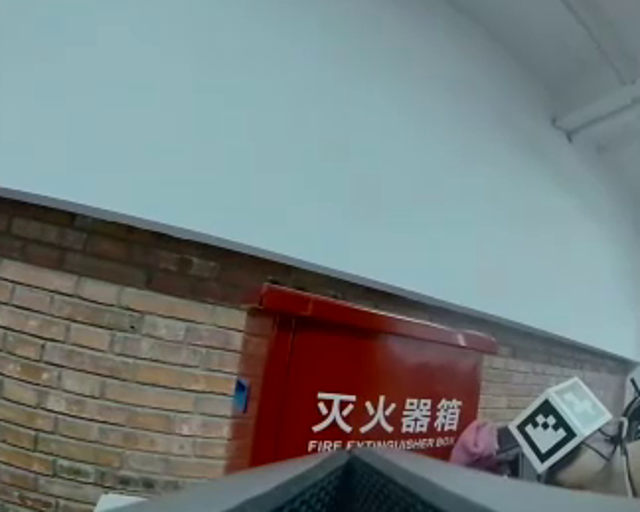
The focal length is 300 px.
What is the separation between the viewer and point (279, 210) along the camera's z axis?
2.481 feet

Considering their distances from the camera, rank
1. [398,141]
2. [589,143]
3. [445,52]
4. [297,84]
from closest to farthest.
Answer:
[297,84] → [398,141] → [445,52] → [589,143]

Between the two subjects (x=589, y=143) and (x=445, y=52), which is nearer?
(x=445, y=52)

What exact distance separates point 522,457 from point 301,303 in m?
0.303

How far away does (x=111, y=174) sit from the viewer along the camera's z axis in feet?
2.054

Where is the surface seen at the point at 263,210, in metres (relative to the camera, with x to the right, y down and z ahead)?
(-0.139, -0.113, 0.742)

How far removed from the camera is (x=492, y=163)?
3.756 ft

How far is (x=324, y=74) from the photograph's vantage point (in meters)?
0.903

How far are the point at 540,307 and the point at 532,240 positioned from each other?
0.305m

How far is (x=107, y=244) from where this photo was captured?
690 mm

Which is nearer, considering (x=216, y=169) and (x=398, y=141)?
(x=216, y=169)

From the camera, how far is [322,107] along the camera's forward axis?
87.1cm

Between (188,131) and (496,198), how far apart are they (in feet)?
3.652

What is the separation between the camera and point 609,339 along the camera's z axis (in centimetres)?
137.2

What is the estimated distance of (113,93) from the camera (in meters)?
0.657

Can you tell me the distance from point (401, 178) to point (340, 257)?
353 millimetres

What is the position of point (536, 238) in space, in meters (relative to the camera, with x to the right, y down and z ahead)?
(0.979, -0.109, 1.173)

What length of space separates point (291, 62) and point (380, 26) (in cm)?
49.9

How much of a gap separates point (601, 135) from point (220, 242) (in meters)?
2.770

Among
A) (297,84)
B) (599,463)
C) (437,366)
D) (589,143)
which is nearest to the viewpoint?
(599,463)

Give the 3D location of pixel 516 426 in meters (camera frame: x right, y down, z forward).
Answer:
(0.217, 0.184, 0.255)

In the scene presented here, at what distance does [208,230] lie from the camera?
26.90 inches

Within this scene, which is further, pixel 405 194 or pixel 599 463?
pixel 405 194
